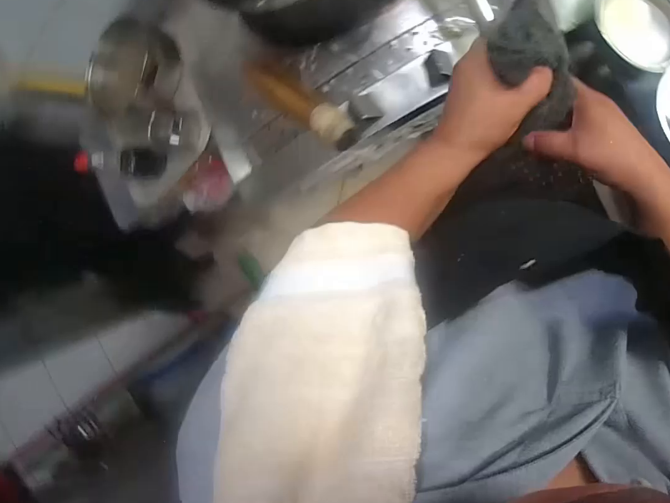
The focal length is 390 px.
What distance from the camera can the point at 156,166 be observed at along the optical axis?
91.3cm

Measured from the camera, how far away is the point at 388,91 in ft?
1.996

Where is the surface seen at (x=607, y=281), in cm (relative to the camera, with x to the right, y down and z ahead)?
(19.4, 2.6, 22.6)

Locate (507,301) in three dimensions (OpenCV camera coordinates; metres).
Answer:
(0.107, 0.033, 0.222)

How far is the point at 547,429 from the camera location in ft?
0.491

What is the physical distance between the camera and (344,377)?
18.1cm

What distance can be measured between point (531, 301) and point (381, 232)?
10.7 centimetres

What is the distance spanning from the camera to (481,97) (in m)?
0.280

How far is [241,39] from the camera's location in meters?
0.752

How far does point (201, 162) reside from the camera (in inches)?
34.91

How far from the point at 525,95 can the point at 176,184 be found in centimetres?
88.7

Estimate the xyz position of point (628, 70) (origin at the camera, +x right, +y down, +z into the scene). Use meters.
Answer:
(0.690, -0.430, 0.640)

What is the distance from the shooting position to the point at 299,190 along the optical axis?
0.902m

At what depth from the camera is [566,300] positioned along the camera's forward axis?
218 millimetres
